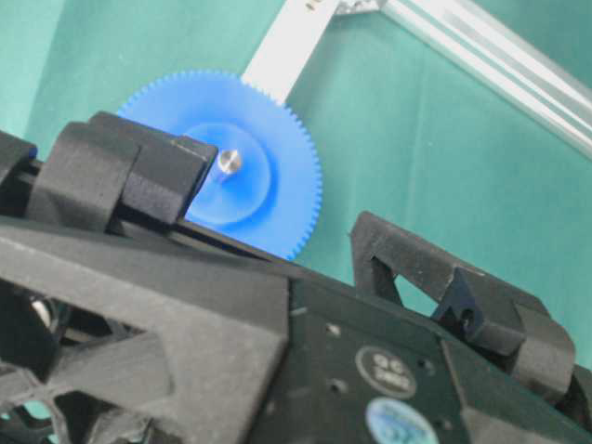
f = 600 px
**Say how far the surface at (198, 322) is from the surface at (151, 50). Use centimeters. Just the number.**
31.7

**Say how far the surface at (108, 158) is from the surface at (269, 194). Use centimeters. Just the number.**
21.6

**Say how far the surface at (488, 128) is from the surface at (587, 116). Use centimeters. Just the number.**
8.6

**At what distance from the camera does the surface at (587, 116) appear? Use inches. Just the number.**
17.9

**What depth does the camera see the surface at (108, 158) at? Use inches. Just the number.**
4.7

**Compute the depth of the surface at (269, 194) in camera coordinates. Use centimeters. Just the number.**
33.5

